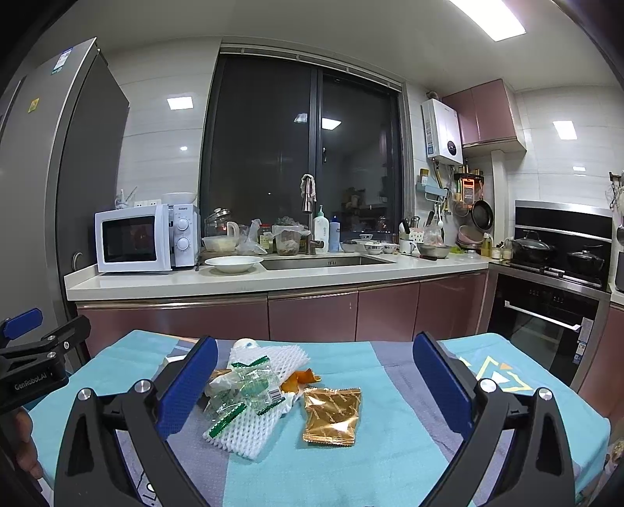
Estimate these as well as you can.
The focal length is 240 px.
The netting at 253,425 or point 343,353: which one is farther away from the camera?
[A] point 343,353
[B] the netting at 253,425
A
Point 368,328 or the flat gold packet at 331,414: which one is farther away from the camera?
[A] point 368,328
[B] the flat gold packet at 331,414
A
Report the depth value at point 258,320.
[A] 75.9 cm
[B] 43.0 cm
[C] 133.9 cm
A
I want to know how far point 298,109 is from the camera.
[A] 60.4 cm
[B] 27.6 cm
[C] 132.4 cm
C
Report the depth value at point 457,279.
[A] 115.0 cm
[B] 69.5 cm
A
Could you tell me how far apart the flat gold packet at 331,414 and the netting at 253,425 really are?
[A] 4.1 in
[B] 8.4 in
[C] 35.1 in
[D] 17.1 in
A
